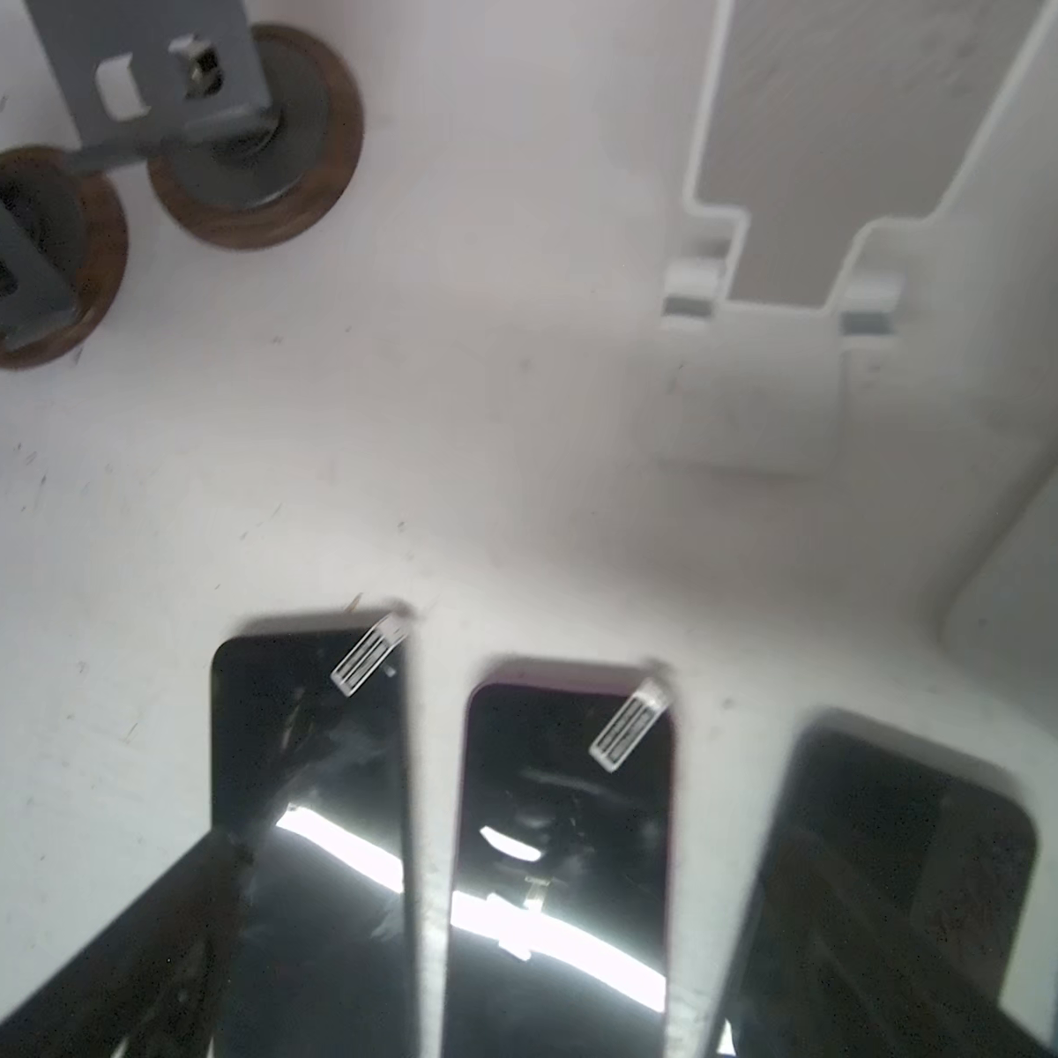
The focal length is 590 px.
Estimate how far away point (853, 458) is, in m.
0.209
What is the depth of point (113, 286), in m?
0.251
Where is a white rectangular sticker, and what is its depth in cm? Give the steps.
Position in the image: (645, 703)
Endpoints: (598, 763), (661, 686)
Apparent size = √((661 - 598)² + (763 - 686)²) = 99 px
True size ≈ 3.1 cm
Depth = focal length · true size / apparent size = 590 · 3.1 / 99 = 18.5 cm
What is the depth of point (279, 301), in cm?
24.3
